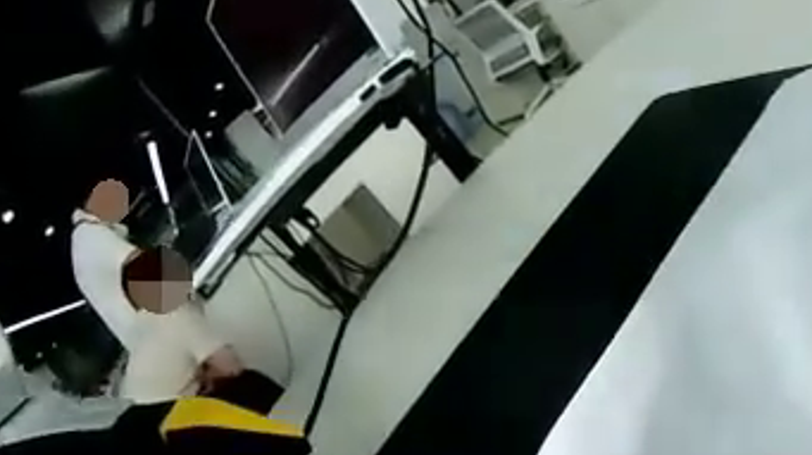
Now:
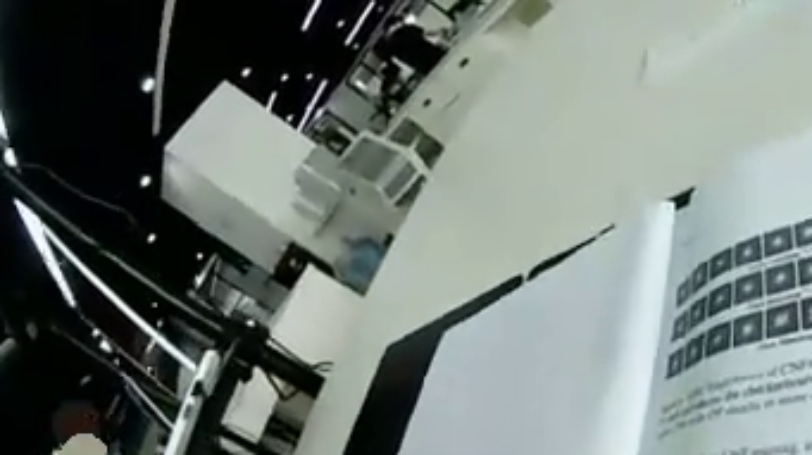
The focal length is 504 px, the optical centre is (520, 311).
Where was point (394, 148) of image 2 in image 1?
[515, 26]
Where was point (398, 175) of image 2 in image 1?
[510, 52]
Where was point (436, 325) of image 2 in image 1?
[756, 77]
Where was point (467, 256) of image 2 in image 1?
[778, 43]
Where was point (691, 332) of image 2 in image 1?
out of view
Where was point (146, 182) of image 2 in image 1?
out of view
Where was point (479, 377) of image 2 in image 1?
out of view
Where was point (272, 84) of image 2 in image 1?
out of view
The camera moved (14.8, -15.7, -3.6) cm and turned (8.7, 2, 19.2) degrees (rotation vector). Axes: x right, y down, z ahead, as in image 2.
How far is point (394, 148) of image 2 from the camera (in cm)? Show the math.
In image 1: (515, 26)
Lens distortion: too large to triangulate
Estimated depth ~ 288.0 cm
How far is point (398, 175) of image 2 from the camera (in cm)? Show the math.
In image 1: (510, 52)
Lens distortion: too large to triangulate
Estimated depth ~ 302.8 cm
